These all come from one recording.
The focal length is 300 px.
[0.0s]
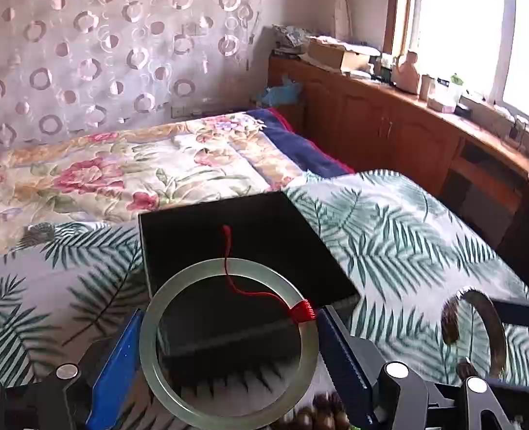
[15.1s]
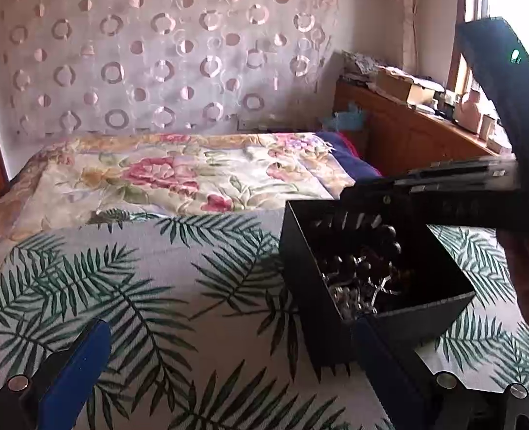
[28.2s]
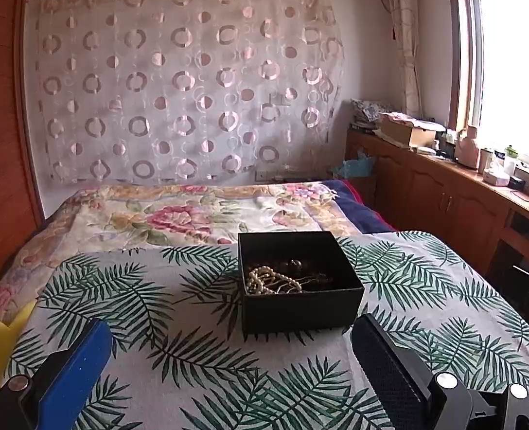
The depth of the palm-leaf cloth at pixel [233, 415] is 22 cm.
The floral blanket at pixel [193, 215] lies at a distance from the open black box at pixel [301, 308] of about 103 cm.
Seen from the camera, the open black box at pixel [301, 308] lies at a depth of 30 cm.
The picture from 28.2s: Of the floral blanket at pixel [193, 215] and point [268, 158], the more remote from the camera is point [268, 158].
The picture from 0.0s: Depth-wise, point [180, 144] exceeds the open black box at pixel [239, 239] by 88 cm.
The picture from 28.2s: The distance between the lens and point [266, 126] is 218 cm.
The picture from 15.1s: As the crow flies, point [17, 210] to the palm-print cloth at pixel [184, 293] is 77 cm.
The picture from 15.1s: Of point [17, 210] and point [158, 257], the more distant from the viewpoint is point [17, 210].
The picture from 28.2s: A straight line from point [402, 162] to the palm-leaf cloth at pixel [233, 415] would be 186 cm long.
